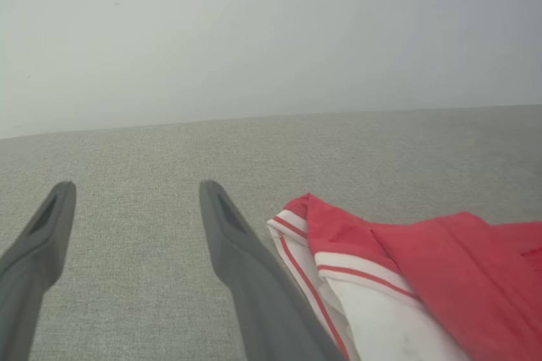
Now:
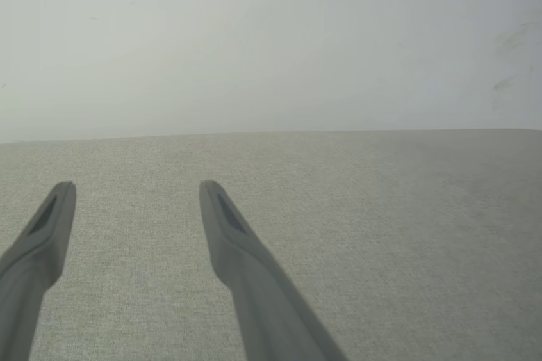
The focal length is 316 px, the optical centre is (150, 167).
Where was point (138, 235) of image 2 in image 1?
[172, 225]
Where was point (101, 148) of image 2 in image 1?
[128, 137]
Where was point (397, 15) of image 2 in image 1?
out of view
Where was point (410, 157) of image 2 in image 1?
[464, 137]
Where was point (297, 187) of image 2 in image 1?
[341, 172]
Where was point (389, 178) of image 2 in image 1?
[442, 159]
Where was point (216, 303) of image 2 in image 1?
hidden
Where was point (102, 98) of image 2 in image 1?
[126, 86]
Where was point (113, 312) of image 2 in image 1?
[152, 305]
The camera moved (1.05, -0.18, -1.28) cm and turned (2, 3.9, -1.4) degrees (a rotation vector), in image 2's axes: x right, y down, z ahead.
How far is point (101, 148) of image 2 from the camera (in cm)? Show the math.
In image 1: (128, 137)
Lens distortion: small
Without the rotation = (128, 137) rotated by (-2, -3.9, 1.4) degrees = (107, 147)
Disparity in x = 107 - 101 = 6 px, too small to triangulate
Estimated depth ≈ 46.0 cm
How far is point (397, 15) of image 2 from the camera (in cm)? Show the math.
In image 1: out of view, so can't triangulate
Estimated depth ≈ 57.3 cm
